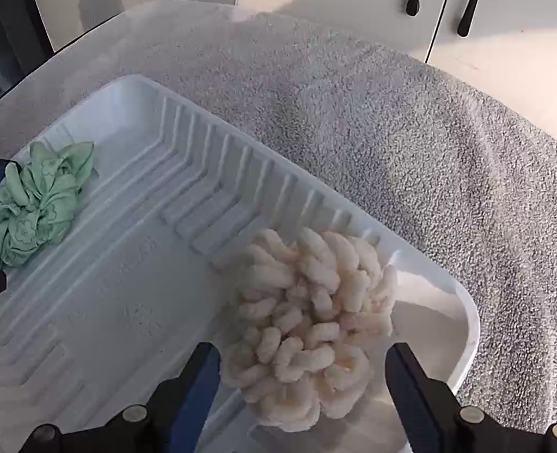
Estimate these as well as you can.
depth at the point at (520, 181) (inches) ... 8
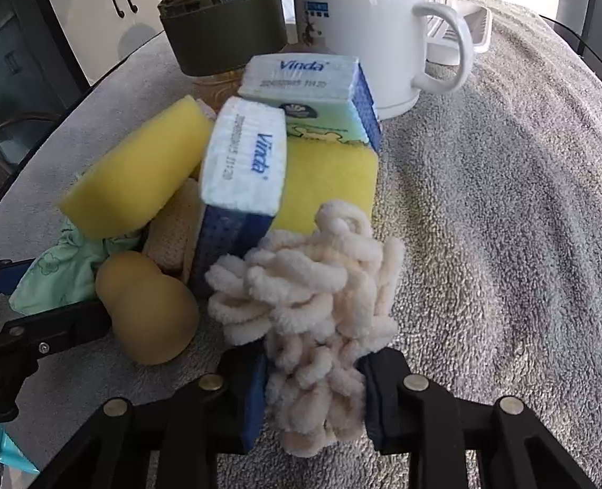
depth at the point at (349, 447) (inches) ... 4
